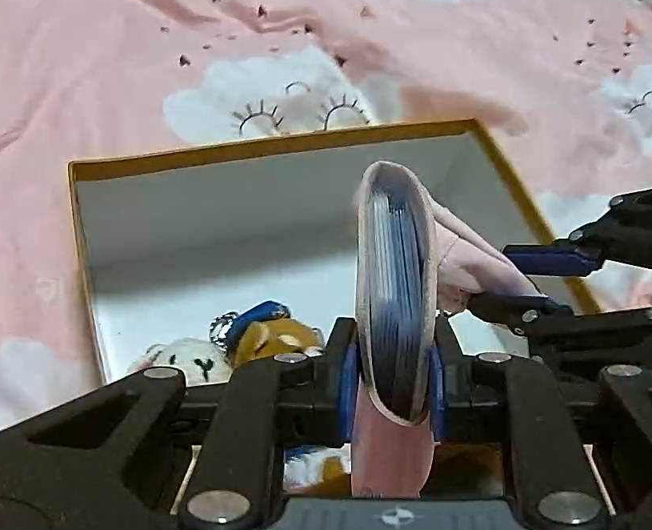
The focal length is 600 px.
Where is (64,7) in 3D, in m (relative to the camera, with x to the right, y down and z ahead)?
(-0.294, -0.267, 0.564)

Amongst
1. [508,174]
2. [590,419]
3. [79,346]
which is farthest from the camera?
[508,174]

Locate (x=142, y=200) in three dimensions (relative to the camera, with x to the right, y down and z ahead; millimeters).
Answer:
(-119, -39, 374)

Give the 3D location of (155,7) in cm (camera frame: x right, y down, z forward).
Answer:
(-20.1, -28.5, 61.8)

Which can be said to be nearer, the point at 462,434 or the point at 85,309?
the point at 462,434

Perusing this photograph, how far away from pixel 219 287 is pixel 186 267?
0.03 m

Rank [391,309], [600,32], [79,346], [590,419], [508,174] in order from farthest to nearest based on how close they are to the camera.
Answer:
1. [600,32]
2. [508,174]
3. [79,346]
4. [391,309]
5. [590,419]

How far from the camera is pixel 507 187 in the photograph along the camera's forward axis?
416 millimetres

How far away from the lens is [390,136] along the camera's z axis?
410 mm

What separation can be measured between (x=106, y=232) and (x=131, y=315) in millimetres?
60

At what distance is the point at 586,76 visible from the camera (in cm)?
71.3

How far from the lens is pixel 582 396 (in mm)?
92

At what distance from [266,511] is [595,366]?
0.17 metres

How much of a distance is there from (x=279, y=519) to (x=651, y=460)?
0.05 metres

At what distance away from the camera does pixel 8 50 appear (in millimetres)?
493

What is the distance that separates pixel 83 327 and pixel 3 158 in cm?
16.8

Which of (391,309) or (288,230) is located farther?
(288,230)

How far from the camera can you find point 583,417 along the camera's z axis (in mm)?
89

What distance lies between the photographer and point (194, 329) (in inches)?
16.07

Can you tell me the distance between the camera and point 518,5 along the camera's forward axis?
2.812ft

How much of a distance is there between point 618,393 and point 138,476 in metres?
0.07

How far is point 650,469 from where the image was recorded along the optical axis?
6.9cm

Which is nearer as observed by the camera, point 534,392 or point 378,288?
point 534,392
